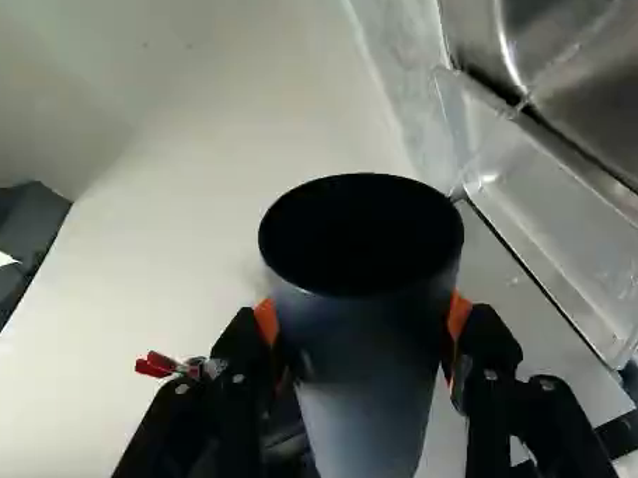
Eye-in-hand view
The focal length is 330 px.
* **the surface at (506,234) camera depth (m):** 0.45
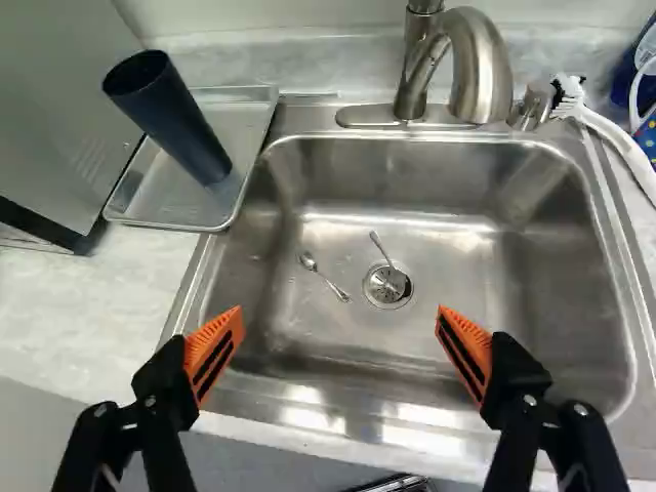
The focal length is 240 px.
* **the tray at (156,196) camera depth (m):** 0.43
